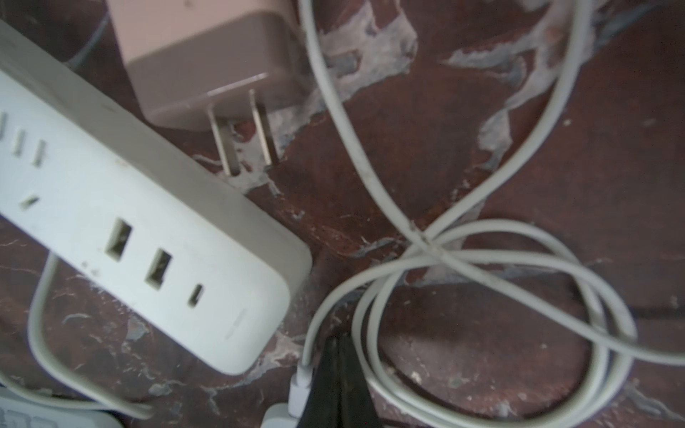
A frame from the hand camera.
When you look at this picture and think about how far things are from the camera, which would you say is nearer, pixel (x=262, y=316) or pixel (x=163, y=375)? Pixel (x=262, y=316).
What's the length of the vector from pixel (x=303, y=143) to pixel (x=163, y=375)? That's roughly 12.3 cm.
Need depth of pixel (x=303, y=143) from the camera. 8.2 cm from the camera.
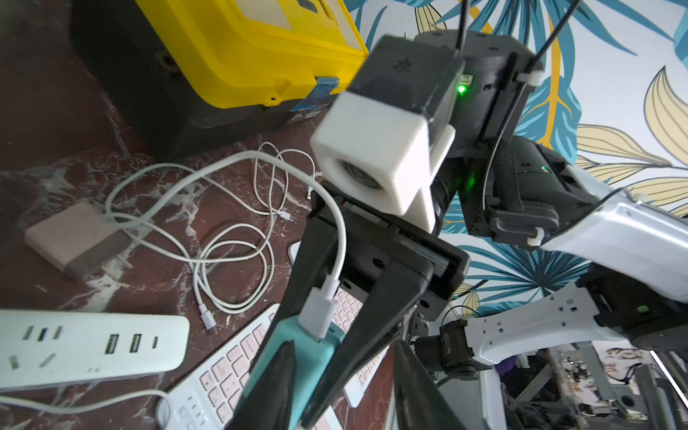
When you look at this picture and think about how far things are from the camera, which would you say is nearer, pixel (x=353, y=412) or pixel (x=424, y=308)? Pixel (x=424, y=308).
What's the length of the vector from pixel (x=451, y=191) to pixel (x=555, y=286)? That's roughly 72.5 cm.
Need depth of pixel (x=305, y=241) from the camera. 13.5 cm from the camera.
